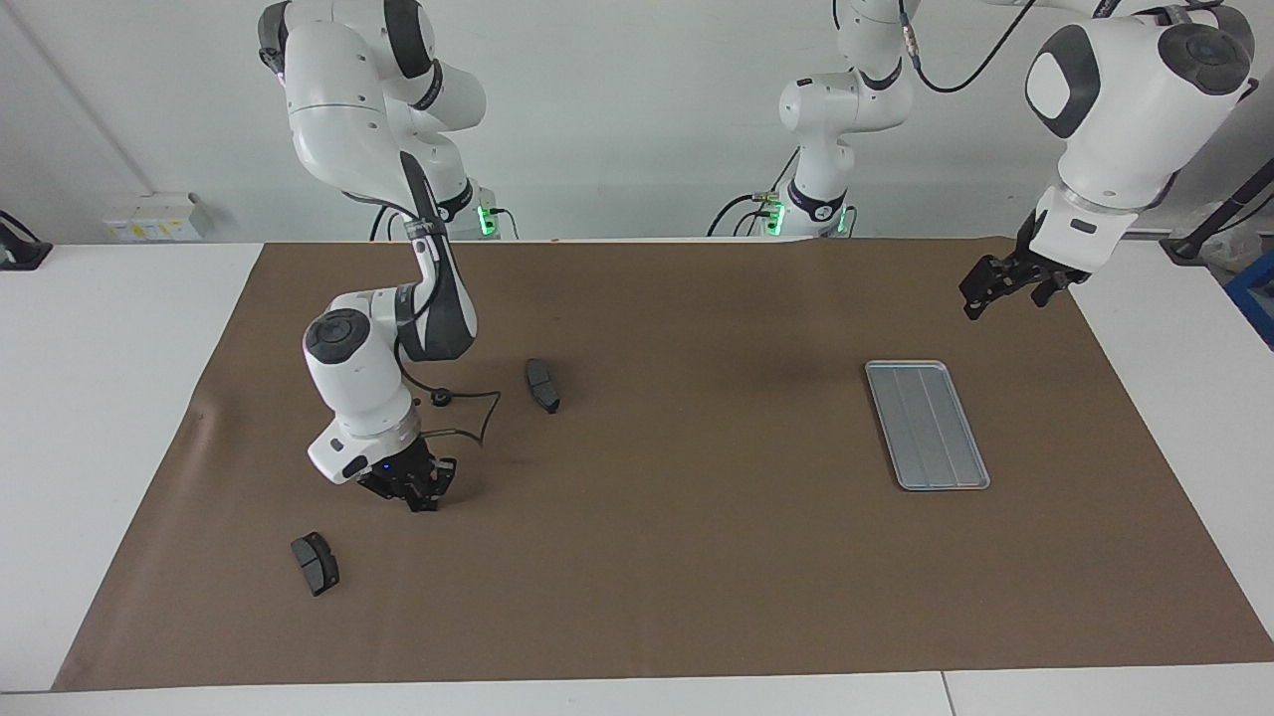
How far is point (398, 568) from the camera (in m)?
0.85
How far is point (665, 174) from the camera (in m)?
1.89
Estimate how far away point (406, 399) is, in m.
0.74
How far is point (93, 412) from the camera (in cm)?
98.9
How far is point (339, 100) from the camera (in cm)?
69.4
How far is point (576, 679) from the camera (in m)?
0.78
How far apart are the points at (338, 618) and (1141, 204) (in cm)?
102.3
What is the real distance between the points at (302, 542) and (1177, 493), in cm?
132.0
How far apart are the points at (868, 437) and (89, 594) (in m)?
1.14
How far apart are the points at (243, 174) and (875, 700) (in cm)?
204.5
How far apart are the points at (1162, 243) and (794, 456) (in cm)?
97.7
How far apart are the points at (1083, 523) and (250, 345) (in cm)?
138.5
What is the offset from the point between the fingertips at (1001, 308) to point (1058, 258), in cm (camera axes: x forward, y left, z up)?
-18.9, 5.9, 3.3
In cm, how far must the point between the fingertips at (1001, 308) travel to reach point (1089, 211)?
21.0
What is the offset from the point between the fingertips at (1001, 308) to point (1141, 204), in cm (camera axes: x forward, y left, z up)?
-20.4, -0.7, 8.0
